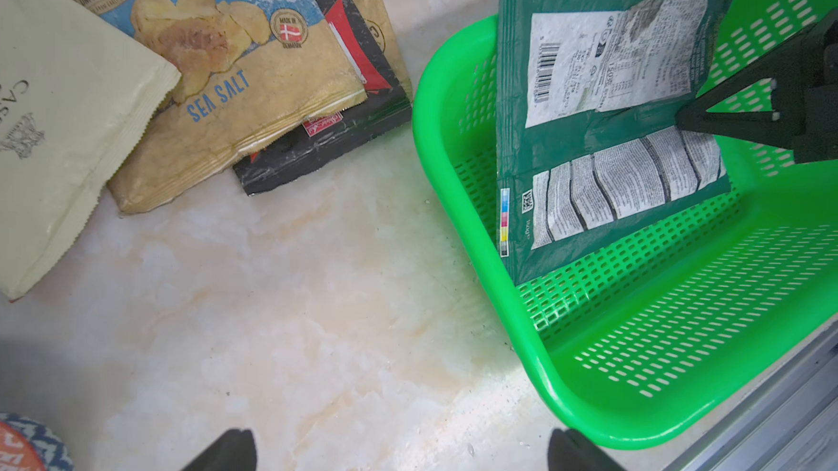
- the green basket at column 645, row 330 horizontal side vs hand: right
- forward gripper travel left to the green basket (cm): 14.2
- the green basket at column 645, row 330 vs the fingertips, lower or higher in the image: higher
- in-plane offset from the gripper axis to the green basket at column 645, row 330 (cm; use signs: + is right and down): [20.5, 7.7]
